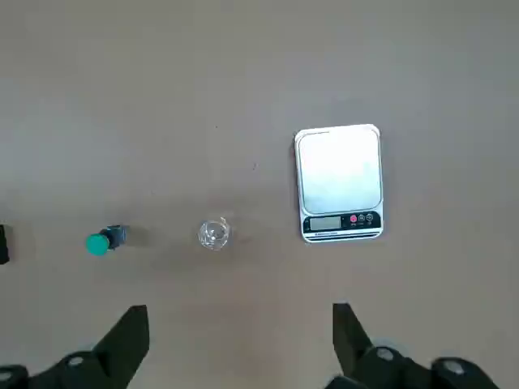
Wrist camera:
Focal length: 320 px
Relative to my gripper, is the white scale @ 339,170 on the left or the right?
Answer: right
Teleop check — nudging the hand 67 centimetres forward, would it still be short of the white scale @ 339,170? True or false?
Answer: false
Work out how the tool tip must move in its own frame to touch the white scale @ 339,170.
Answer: 14.3 centimetres right, then 5.3 centimetres up, then 39.4 centimetres forward
